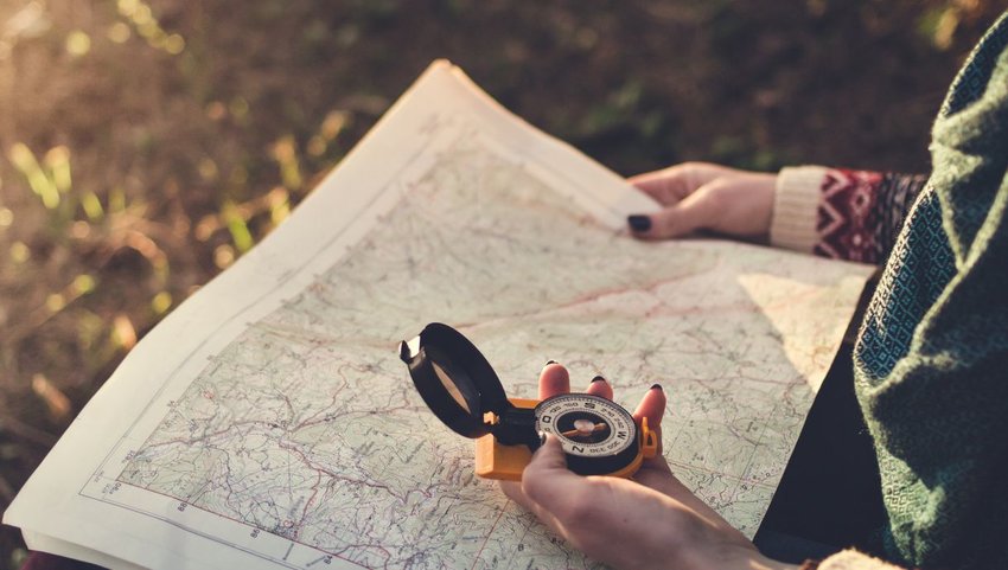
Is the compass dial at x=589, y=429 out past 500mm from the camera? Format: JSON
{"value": true}
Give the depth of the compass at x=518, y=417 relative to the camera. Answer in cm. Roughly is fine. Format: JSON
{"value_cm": 68}
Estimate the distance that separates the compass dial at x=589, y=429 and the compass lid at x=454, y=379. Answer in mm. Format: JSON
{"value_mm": 67}
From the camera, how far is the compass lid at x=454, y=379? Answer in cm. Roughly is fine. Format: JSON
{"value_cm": 69}
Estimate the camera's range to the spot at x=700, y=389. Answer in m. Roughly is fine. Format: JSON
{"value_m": 0.75}
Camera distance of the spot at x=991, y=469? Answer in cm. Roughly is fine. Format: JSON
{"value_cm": 62}
